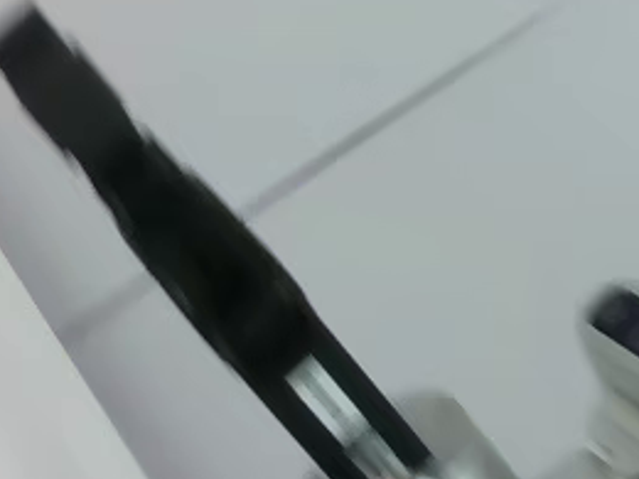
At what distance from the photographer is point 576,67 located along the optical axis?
2.583 ft

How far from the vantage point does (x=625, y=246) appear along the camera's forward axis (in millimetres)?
783

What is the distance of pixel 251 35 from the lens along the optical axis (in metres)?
0.802

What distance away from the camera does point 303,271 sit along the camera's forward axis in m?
0.797

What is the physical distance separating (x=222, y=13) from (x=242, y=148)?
0.239 ft

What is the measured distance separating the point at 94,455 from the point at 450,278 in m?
0.213

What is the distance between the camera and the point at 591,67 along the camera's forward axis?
78.7 cm

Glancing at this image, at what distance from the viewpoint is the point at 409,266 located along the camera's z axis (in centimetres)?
79.3

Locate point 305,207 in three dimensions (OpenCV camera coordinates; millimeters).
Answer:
(-7, -17, 798)

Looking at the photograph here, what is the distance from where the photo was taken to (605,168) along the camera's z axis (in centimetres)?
78.5

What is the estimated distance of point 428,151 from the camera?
0.794m

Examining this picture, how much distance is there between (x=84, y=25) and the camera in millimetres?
809

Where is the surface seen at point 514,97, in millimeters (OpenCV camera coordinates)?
(103, -75, 790)

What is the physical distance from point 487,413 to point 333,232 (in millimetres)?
127

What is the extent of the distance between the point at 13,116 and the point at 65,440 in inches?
8.39

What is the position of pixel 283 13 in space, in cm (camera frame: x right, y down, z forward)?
(-1.9, -12.0, 80.1)

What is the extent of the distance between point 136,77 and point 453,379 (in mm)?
235

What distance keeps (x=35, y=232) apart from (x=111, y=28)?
0.117m
